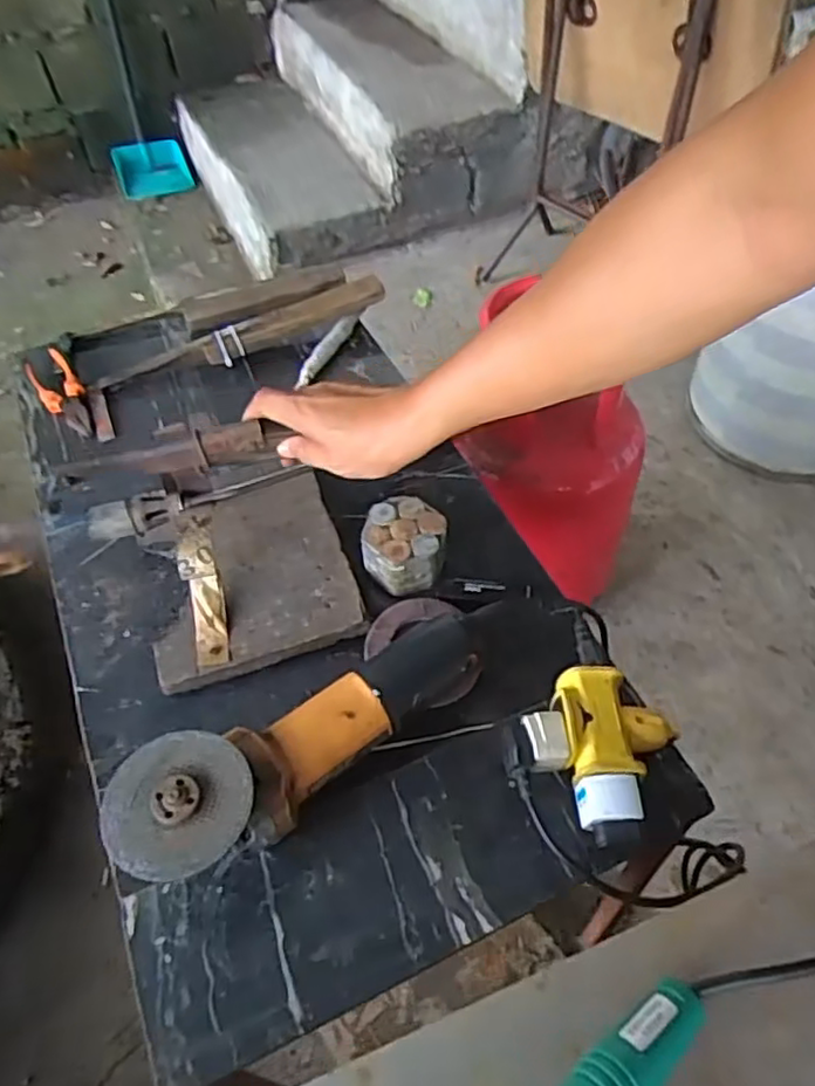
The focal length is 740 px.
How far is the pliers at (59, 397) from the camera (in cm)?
82.6
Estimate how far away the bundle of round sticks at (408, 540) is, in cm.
66.5
